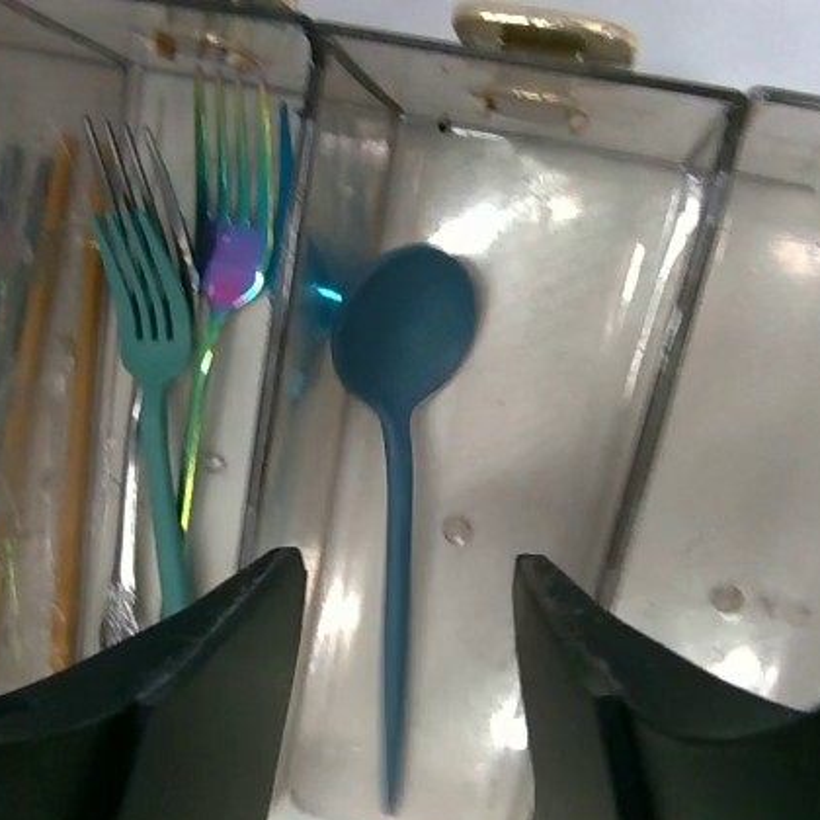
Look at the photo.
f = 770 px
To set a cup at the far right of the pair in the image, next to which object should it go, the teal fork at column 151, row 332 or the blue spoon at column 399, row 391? the blue spoon
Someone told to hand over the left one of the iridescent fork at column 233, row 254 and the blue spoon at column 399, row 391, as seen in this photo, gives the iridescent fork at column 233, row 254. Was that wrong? no
